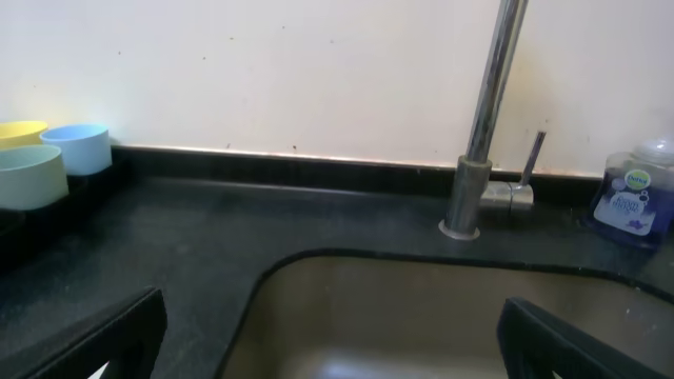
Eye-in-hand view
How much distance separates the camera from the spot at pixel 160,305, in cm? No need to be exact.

~10 cm

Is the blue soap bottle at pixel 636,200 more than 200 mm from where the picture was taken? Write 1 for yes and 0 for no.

1

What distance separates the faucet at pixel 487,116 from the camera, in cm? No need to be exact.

~36 cm

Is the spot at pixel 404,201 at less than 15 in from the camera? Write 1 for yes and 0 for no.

0

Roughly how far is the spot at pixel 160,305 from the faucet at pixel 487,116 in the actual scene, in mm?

~350 mm

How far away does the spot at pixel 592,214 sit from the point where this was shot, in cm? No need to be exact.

~45 cm

